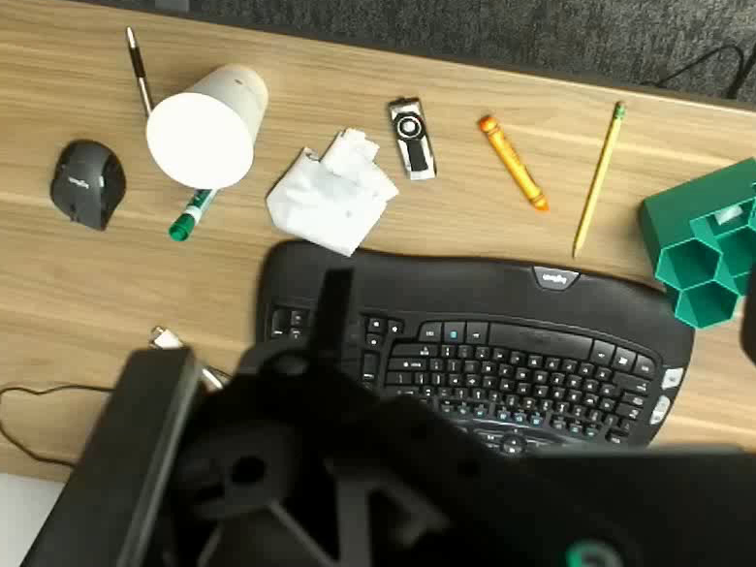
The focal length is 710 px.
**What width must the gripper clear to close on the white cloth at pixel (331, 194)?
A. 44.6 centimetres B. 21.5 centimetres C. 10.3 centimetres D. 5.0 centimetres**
C

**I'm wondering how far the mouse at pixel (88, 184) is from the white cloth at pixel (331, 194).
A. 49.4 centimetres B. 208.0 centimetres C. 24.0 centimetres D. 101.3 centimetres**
C

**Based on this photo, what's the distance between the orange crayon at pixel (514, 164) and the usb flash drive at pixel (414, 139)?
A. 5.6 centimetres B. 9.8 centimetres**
B

